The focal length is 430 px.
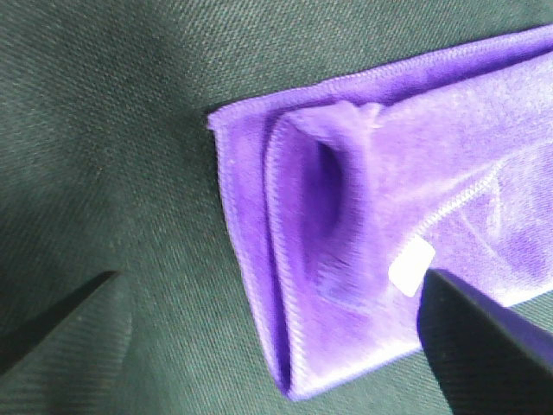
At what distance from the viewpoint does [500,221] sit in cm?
19.7

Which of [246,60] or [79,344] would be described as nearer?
[79,344]

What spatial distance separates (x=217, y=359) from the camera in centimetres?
16.8

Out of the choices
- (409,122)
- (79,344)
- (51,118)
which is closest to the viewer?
(79,344)

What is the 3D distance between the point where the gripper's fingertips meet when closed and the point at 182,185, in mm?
60

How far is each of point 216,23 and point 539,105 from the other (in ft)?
0.48

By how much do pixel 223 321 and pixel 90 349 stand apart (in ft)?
0.26

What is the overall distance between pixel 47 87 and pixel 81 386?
0.09m

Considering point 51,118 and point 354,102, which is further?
point 354,102

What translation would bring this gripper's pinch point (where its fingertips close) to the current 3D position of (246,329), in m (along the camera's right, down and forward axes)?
(-0.011, 0.025, 0.051)

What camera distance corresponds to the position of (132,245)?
0.501 feet

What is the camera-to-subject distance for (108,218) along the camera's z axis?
0.490 feet

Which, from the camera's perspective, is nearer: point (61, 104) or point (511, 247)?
point (61, 104)

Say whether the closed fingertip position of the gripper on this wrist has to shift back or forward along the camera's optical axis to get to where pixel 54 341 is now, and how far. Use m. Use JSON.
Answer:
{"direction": "back", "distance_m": 0.040}

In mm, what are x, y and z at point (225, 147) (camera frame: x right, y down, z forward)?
(-19, -16, 163)

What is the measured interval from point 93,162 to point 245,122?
0.185 feet

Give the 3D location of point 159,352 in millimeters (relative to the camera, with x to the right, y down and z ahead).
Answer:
(-43, 61, 160)

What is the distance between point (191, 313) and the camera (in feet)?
0.53

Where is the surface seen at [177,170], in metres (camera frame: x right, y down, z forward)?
(-0.036, -0.007, 0.156)

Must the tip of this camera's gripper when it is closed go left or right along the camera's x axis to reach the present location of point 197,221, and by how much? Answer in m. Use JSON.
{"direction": "left", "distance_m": 0.029}

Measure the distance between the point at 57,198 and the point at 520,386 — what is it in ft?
0.45

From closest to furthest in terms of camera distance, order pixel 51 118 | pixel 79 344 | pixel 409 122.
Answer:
1. pixel 79 344
2. pixel 51 118
3. pixel 409 122

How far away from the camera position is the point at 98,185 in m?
0.15

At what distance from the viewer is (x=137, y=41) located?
147 mm

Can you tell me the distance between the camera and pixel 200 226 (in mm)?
160

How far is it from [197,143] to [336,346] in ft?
0.33

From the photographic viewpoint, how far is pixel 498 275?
0.649 feet
